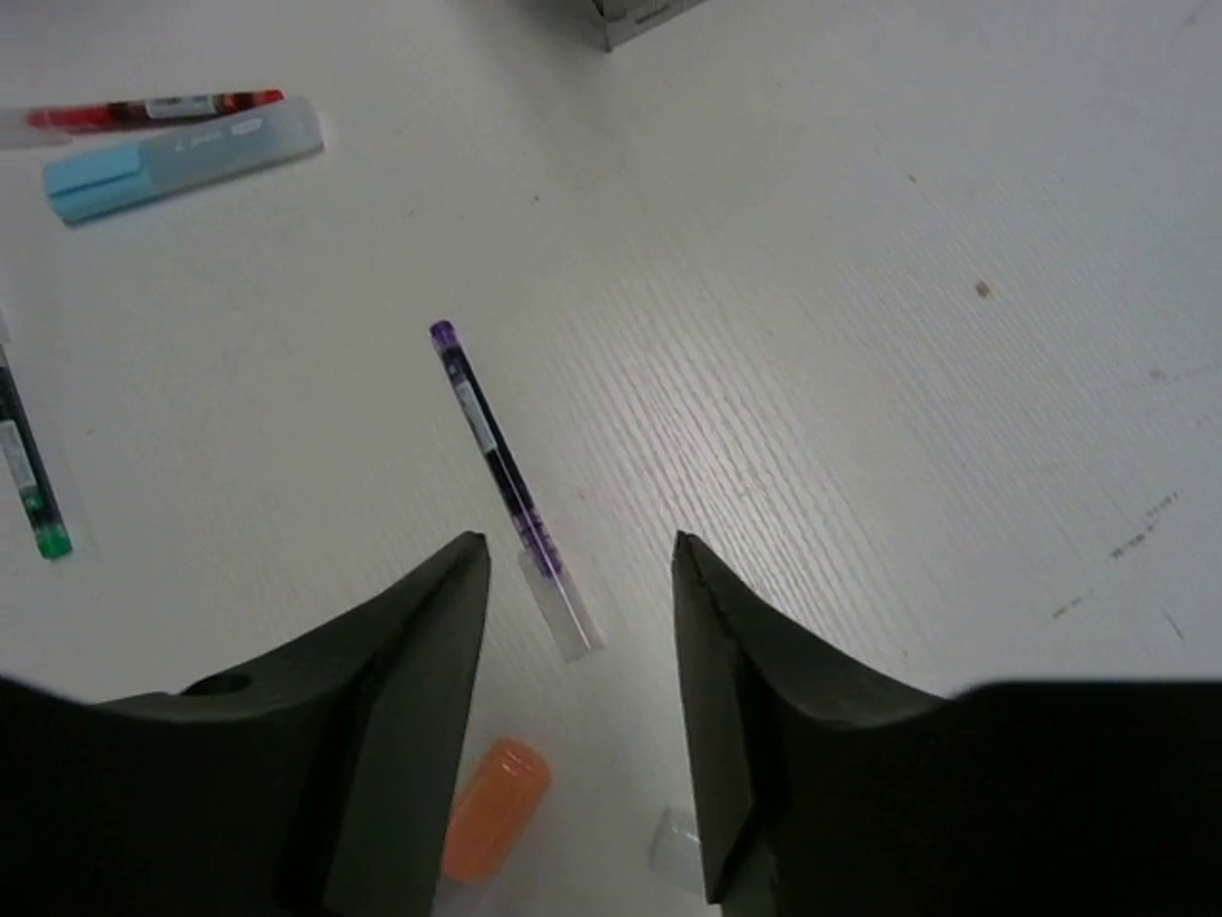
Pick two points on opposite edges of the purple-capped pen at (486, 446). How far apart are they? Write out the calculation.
Real span ≈ 14.1 cm
Edges: (431, 329), (585, 653)
Span in the image = sqrt((585 - 431)^2 + (653 - 329)^2) = 359 px
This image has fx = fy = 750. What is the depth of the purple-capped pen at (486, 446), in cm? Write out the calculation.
Depth = focal length * real span / span in the image = 750 * 14.1 / 359 = 29.5 cm
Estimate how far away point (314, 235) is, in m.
0.317
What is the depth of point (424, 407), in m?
0.298
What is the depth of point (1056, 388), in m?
0.289
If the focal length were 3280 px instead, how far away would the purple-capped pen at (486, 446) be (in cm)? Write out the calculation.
Depth = focal length * real span / span in the image = 3280 * 14.1 / 359 = 128.8 cm
